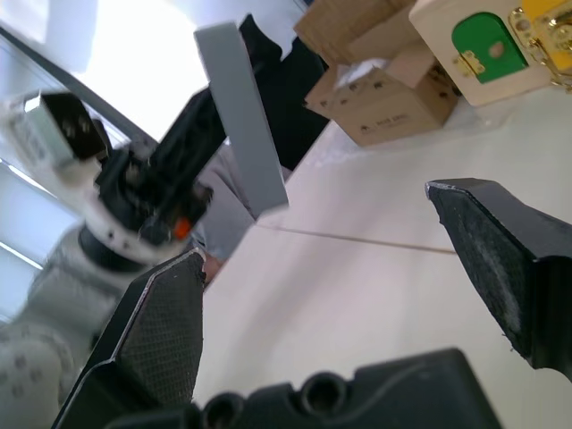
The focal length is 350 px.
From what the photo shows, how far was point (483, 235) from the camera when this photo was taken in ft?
0.237

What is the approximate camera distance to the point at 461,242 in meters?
0.084

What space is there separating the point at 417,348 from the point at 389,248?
0.365ft

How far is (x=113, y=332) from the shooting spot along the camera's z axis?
0.221ft

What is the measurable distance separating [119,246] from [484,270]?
201mm

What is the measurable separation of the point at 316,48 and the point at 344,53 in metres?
0.057

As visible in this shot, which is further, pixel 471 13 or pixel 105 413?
pixel 471 13

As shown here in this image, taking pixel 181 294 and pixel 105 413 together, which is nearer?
pixel 105 413

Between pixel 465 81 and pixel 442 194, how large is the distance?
0.346 metres

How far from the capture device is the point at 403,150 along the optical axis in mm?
456

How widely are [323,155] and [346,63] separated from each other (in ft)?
0.500

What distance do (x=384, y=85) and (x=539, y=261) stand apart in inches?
15.82

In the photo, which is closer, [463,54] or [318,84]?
[463,54]

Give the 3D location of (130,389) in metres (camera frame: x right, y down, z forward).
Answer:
(-0.029, 0.033, 0.064)

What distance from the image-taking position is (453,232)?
88mm

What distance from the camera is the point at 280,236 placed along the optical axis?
0.517 m

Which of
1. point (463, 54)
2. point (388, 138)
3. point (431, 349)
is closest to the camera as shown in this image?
point (431, 349)

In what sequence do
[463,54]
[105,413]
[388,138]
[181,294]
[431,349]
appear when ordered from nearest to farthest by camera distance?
[105,413] → [181,294] → [431,349] → [463,54] → [388,138]

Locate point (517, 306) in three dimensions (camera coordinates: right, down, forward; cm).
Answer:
(4.4, 1.8, 6.6)

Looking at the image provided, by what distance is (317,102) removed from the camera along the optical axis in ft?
1.630

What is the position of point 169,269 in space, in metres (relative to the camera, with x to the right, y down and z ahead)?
(-0.029, 0.014, 0.086)

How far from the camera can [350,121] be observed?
19.88 inches

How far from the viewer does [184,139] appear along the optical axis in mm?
184
